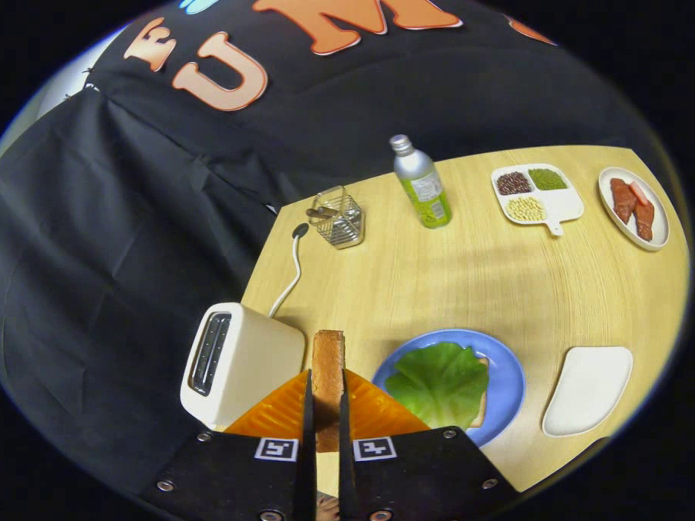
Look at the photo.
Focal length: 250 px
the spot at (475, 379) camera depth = 0.230 m
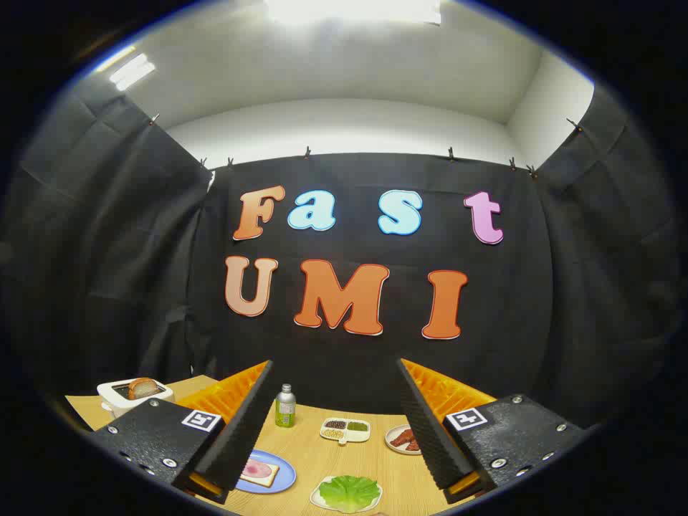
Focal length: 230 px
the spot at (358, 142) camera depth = 1.878 m
